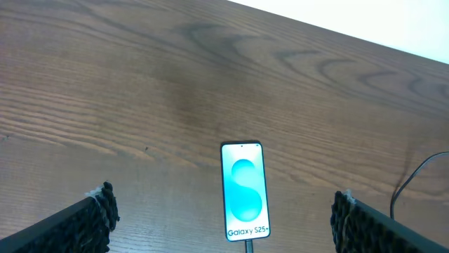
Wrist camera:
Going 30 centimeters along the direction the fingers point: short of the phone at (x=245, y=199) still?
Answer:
nope
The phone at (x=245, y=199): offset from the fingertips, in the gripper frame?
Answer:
right: 33 millimeters, down: 205 millimeters, forward: 217 millimeters
